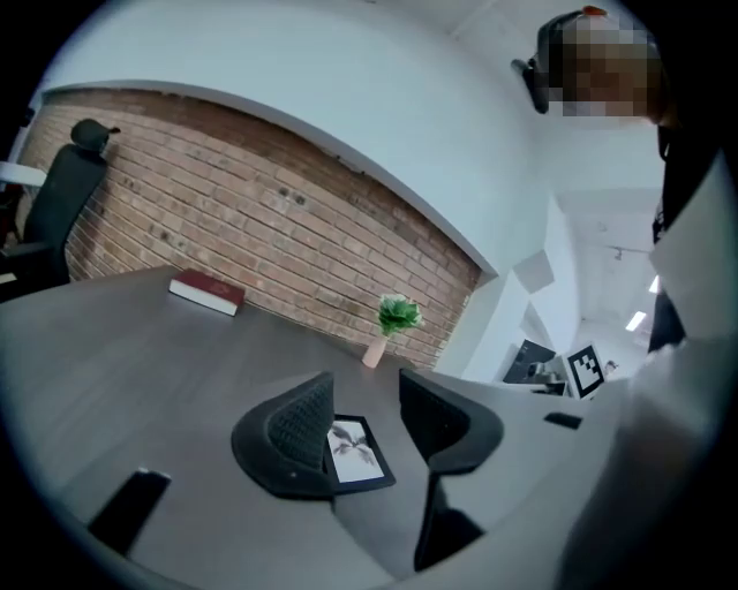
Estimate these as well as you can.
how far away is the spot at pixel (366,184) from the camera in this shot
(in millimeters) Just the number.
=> 665
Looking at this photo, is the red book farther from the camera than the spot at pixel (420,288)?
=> No
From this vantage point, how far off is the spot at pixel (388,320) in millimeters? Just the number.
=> 546
